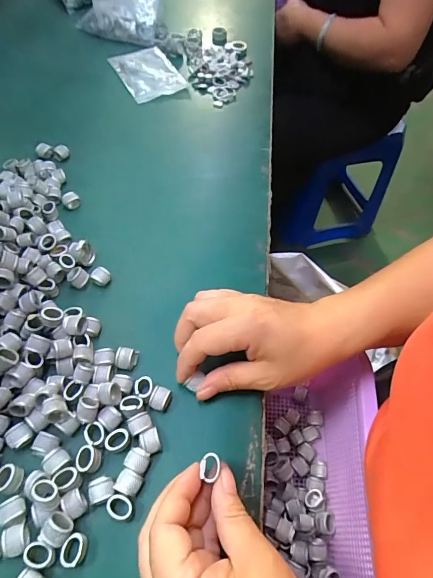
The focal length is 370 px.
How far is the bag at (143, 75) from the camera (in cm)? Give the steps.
Endpoints: (108, 59), (187, 86)
True span: about 11.9 cm
Apparent span = sqrt((187 - 108)^2 + (86 - 59)^2) = 83 px
Distance = focal length * true span / apparent span = 370 * 11.9 / 83 = 53.0 cm
